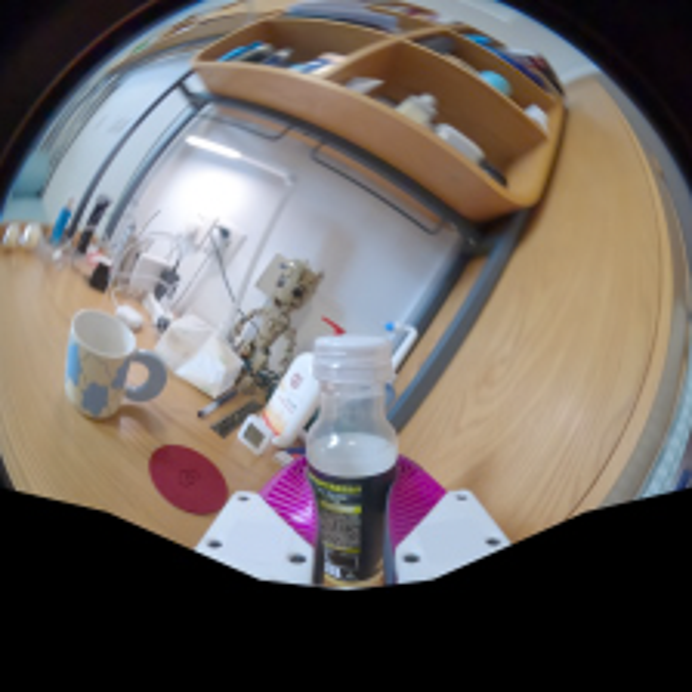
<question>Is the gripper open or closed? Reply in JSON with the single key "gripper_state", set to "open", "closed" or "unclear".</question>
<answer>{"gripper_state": "unclear"}</answer>
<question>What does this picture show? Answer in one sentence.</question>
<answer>It shows a wide-angle view of a cluttered wooden desk, with a clear bottle with a dark label close to a gripper with magenta parts.</answer>
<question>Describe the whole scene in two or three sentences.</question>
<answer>A fisheye view shows a wooden desk with a clear, labelled bottle in front of the gripper, and a patterned mug and a round dark red mat to the left. Behind them are a small humanoid robot figure, a white bottle, tissues and a tangle of cables. A wooden shelf unit with compartments holding various items stands above the desk on a grey metal frame.</answer>
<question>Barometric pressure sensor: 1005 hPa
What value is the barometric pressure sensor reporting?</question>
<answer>The barometric pressure sensor reads 1005 hPa.</answer>
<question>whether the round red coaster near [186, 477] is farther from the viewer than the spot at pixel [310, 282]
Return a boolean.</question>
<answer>False</answer>
